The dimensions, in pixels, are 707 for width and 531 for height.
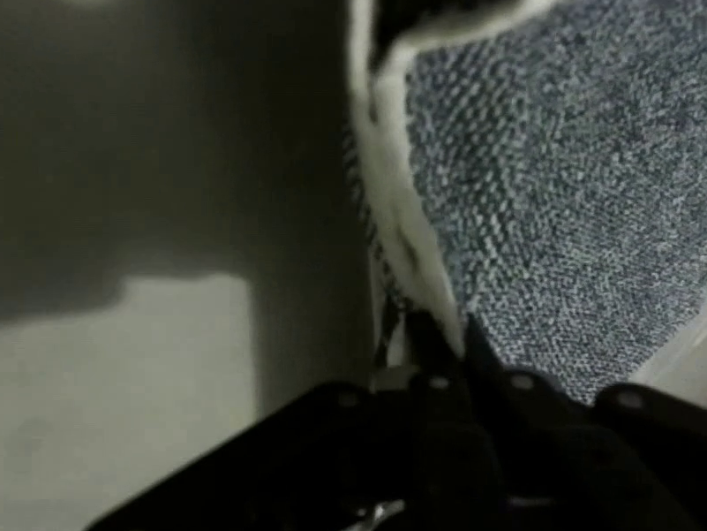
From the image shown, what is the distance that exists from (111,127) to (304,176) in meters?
0.05

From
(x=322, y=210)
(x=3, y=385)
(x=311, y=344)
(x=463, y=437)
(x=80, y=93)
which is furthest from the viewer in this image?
(x=311, y=344)

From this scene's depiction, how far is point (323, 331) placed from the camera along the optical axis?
0.21m

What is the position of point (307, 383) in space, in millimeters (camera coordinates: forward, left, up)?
(219, 16, -40)

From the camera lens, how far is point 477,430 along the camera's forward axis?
105mm

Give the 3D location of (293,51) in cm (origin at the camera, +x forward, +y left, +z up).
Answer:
(14.9, 1.4, 4.9)

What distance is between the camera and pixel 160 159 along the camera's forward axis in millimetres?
141

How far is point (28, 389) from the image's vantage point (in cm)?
15.0

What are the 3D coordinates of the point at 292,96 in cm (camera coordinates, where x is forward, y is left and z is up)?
(15.6, 1.5, 4.0)

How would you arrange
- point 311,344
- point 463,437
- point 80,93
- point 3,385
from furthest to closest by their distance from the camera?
point 311,344 → point 3,385 → point 80,93 → point 463,437

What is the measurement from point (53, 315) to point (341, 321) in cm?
9.4

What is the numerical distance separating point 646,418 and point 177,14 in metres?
0.12

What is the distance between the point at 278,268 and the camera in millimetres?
182

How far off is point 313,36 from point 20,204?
0.243ft

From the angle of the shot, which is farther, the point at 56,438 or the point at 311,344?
the point at 311,344

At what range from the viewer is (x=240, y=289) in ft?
0.58

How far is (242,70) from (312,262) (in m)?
0.06

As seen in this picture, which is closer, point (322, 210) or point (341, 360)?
point (322, 210)

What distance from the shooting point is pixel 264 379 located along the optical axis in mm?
203

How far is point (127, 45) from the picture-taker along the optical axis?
12.4cm

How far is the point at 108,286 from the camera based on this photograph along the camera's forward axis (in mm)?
149

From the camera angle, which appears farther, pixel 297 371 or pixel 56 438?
pixel 297 371
